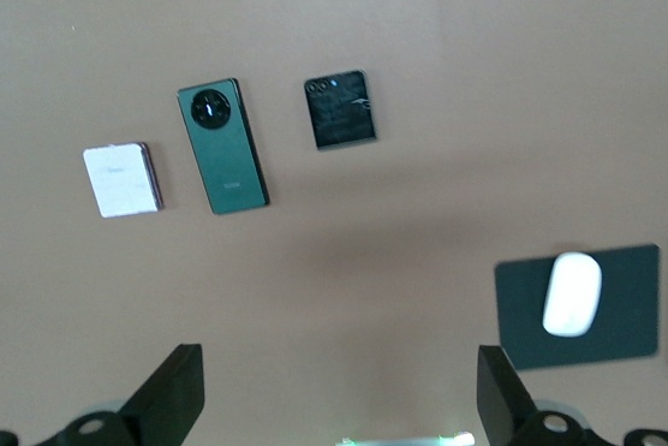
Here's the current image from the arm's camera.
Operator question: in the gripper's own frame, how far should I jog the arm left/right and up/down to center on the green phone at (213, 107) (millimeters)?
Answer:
Move 173mm to the left and 112mm up.
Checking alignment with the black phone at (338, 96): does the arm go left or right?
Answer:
The black phone at (338, 96)? left.
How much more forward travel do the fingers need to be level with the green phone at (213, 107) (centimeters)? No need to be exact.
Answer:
Still 39cm.
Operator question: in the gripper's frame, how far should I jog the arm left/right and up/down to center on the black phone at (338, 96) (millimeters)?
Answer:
The gripper should go 27mm to the left and 124mm up.
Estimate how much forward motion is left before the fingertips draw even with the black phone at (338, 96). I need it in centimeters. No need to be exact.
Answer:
39cm ahead.
